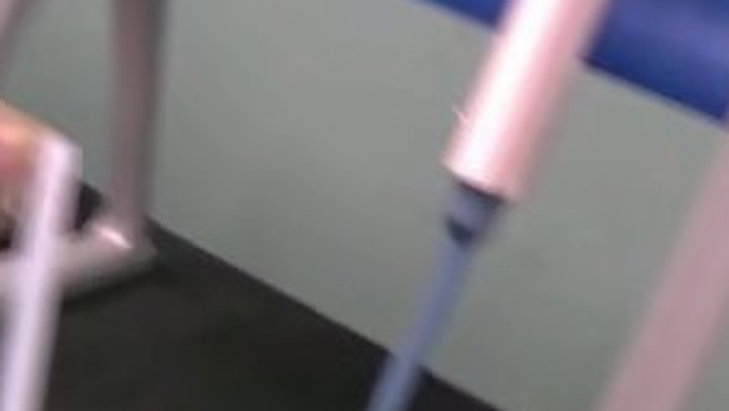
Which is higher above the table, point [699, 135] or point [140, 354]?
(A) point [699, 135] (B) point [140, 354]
A
